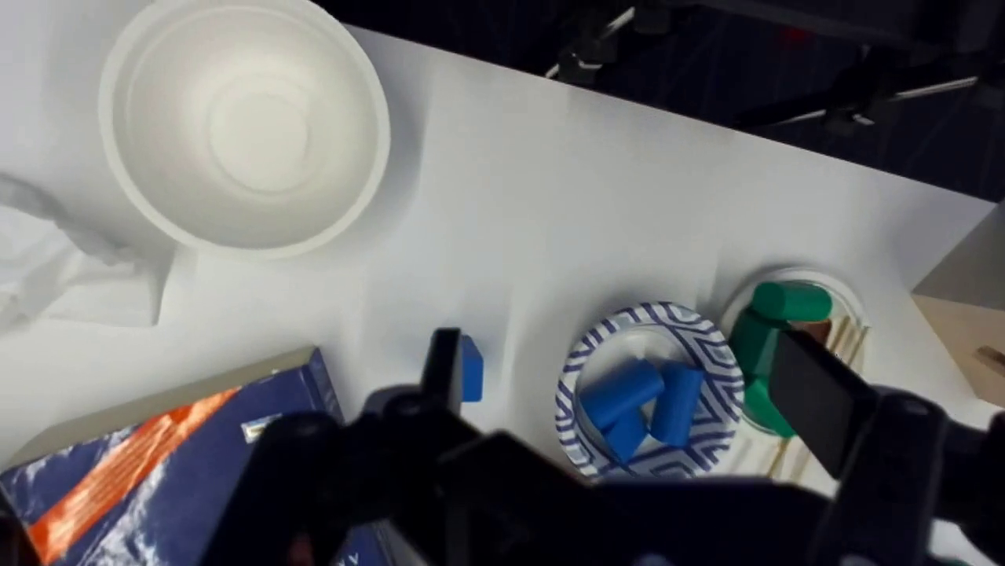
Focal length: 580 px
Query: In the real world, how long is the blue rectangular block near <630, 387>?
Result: I'd guess 2.5 inches.
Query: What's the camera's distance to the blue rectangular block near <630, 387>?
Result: That's 17.3 inches.
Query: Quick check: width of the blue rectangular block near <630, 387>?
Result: Looks like 1.2 inches.
